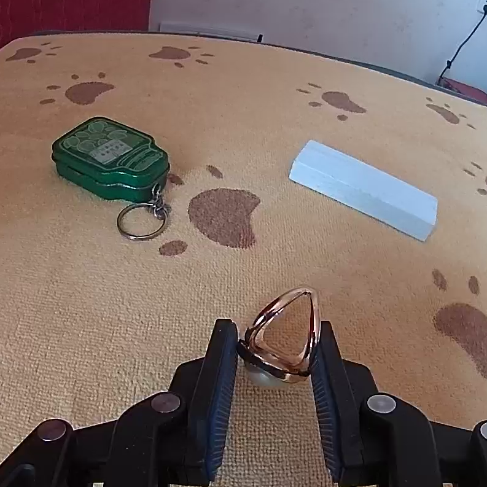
Question: After rotating the image a quarter turn to the right, would the green keychain sit below or above the white block at (322, 169)?
Answer: Above

Question: If the image is given a quarter turn clockwise, would the white block at (322, 169) end up below or above the green keychain?
Answer: Below

